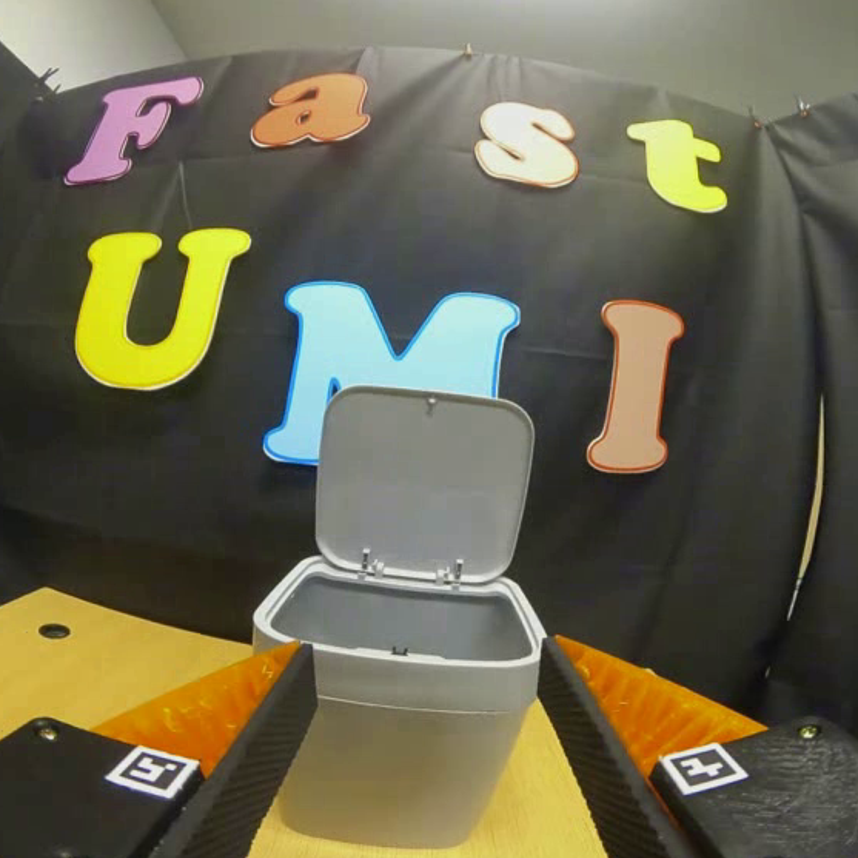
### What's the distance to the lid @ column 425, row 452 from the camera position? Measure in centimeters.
43.5 cm.

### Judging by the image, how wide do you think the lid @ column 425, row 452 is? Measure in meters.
0.192 m.

